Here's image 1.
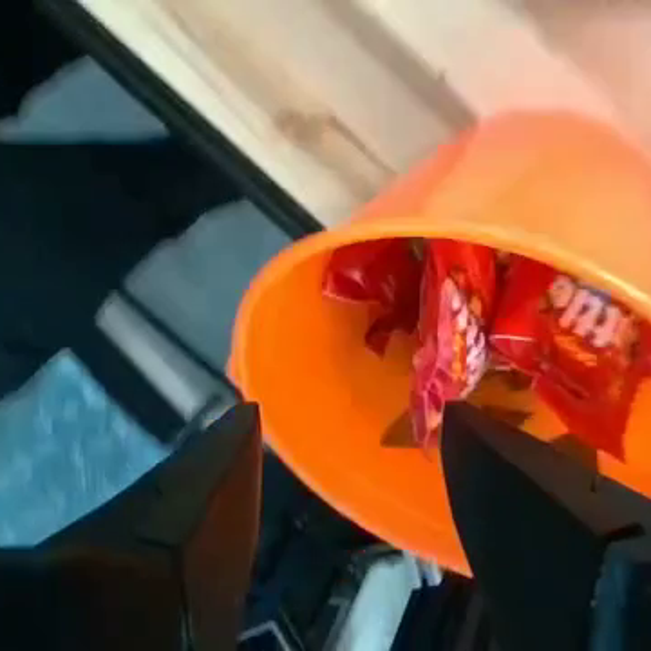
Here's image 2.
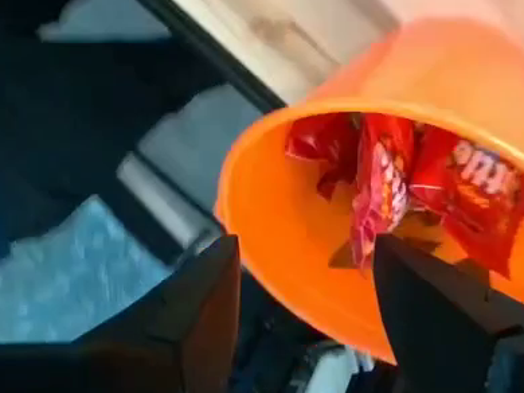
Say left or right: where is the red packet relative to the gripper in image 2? right
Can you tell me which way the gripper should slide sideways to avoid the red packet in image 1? left
